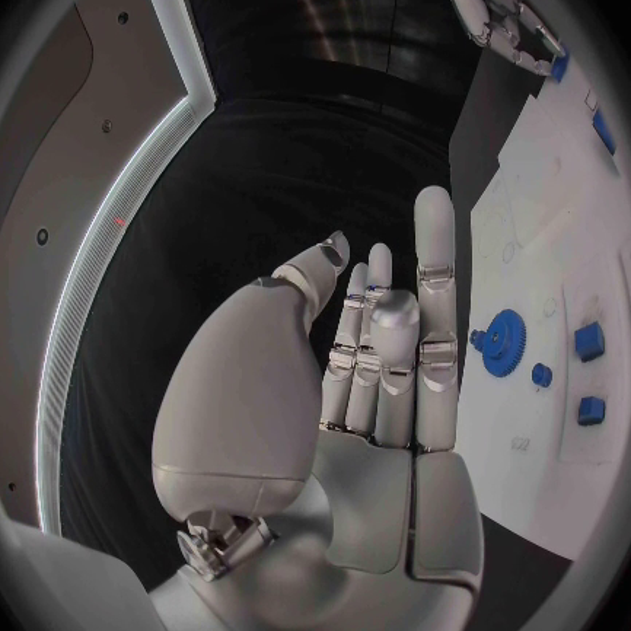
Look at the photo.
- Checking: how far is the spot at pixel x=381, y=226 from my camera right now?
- Close to 622 mm.
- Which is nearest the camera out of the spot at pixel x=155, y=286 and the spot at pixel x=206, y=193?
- The spot at pixel x=155, y=286 is the nearer one.
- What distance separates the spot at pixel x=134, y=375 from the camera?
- Around 587 mm.
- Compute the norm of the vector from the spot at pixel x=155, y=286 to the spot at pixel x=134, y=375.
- Somewhere around 322 mm.
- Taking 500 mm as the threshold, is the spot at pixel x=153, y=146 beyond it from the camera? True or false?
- true
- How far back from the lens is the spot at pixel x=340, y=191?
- Estimated at 683 mm.
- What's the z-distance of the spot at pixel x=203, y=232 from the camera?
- 727 mm.
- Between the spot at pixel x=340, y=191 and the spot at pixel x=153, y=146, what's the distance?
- Best guess: 1367 mm.
